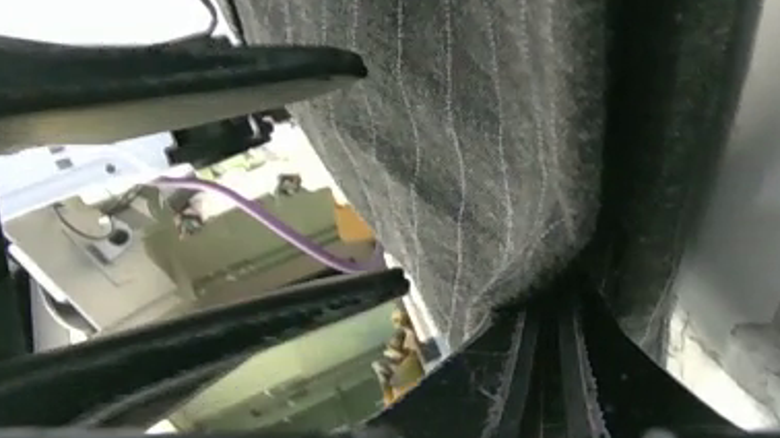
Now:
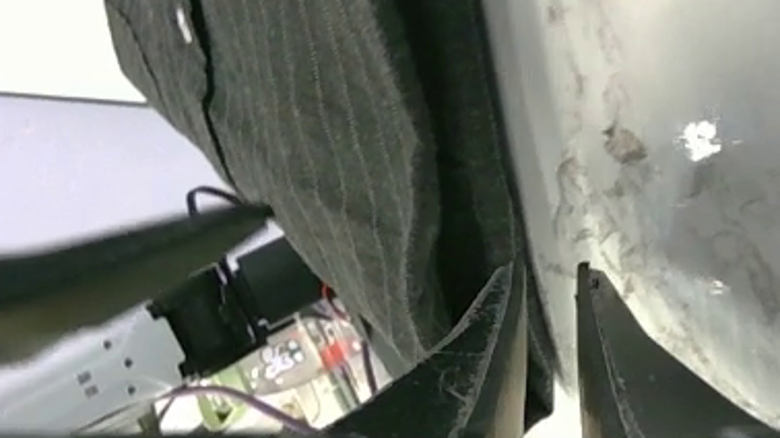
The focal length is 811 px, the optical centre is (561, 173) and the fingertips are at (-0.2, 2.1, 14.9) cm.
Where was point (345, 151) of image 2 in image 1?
[431, 127]
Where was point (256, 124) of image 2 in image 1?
[291, 25]
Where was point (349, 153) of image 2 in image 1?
[437, 132]
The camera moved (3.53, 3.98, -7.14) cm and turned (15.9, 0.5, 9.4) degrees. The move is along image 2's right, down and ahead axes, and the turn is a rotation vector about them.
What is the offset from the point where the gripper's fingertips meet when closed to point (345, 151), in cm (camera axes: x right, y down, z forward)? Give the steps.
Same point in image 1: (431, 127)
Lens distortion: small
With the camera's turn undone = (431, 127) rotated by (-15.9, -0.5, -9.4) degrees = (433, 378)
Parallax in y = 378 - 151 = 227 px
Pixels from centre = 378 - 173 = 205 px
Depth = (focal length · move down - pixels from centre · move ahead) / parallax = (811 · 3.98 - 205 · (-7.14)) / 227 = (3227.78 - (-1463.7)) / 227 = 4691.48 / 227 = 20.7 cm
Right of the camera = (x - centre x) · depth / focal length = (345 - 561) · 20.7 / 811 = -5.5 cm
Down from the camera = (y - centre y) · depth / focal length = (151 - 173) · 20.7 / 811 = -0.6 cm
From the fingertips = (right, down, depth) - fingertips = (-5.5, -0.6, 20.7) - (-0.2, 2.1, 14.9) = (-5.3, -2.7, 5.8) cm
Between the fingers? no
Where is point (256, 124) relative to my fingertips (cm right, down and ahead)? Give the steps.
Same point in image 1: (291, 25)
Lens distortion: small
With the camera's turn undone = (291, 25) rotated by (-15.9, -0.5, -9.4) degrees = (282, 297)
Parallax in y = 297 - 124 = 173 px
Pixels from centre = 297 - 173 = 124 px
Depth = (focal length · move down - pixels from centre · move ahead) / parallax = (811 · 3.98 - 124 · (-7.14)) / 173 = (3227.78 - (-885.36)) / 173 = 4113.14 / 173 = 23.8 cm
Right of the camera = (x - centre x) · depth / focal length = (256 - 561) · 23.8 / 811 = -9.0 cm
Down from the camera = (y - centre y) · depth / focal length = (124 - 173) · 23.8 / 811 = -1.4 cm
From the fingertips = (right, down, depth) - fingertips = (-9.0, -1.4, 23.8) - (-0.2, 2.1, 14.9) = (-8.8, -3.5, 8.9) cm
Between the fingers? no
